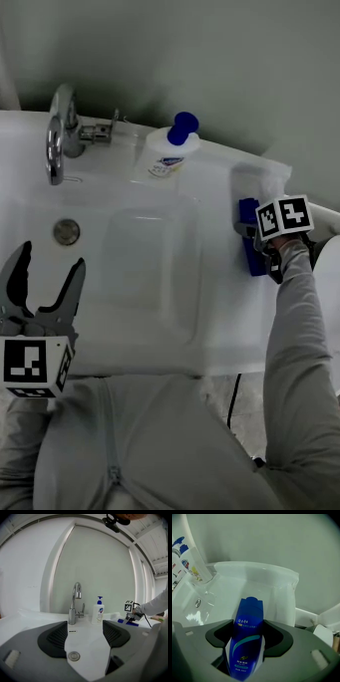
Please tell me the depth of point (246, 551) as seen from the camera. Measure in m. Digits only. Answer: 0.186
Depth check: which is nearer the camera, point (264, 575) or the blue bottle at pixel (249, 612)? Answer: blue bottle at pixel (249, 612)
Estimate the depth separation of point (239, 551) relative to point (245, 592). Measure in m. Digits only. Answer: 0.053
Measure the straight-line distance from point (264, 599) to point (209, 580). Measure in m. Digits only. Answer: 0.212
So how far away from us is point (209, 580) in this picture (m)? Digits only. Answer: 0.136
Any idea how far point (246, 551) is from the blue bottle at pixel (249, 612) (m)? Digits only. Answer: 0.277
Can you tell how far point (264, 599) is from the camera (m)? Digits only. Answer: 0.130
